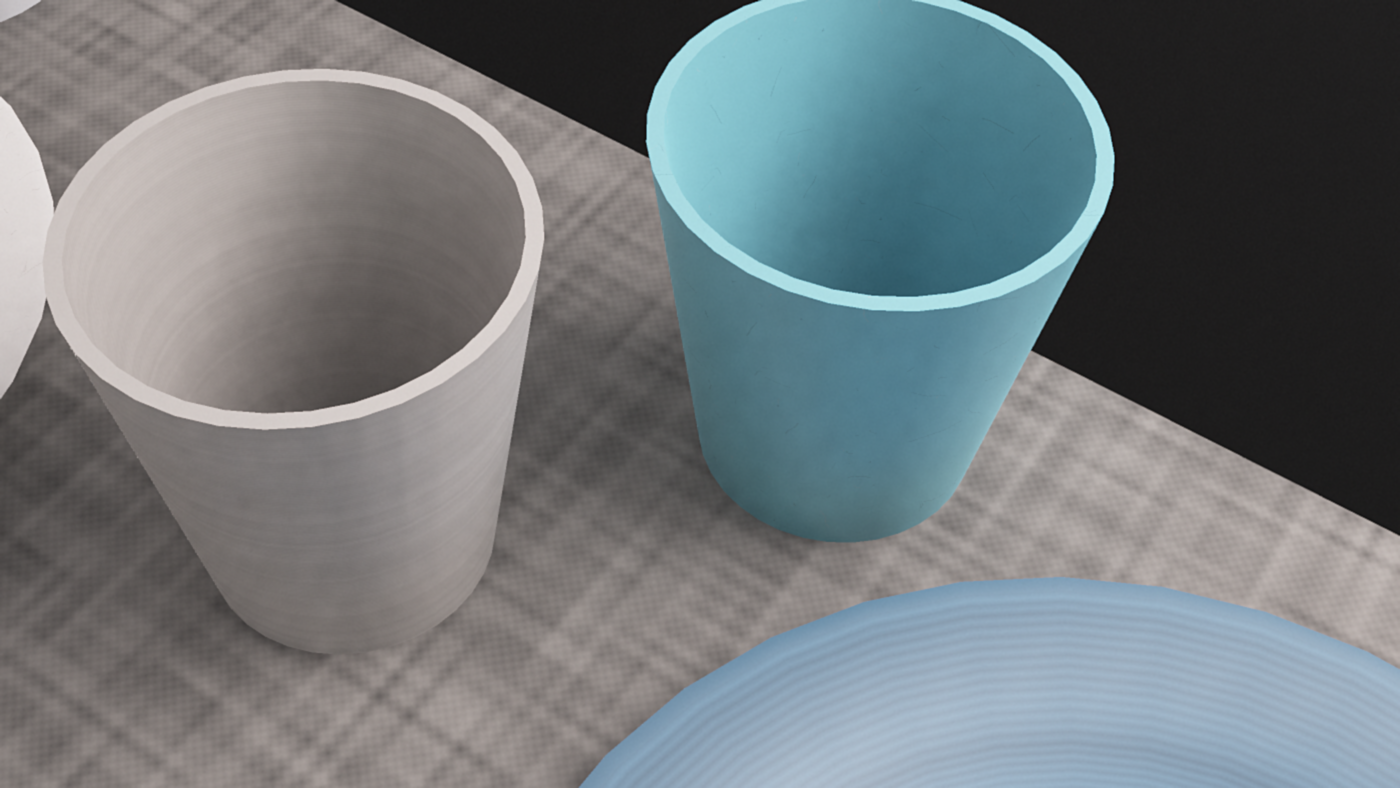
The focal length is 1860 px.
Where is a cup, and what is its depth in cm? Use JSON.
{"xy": [305, 308], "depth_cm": 36.1}
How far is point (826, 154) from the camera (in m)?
0.374
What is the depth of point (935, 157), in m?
0.369
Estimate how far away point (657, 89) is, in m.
0.331
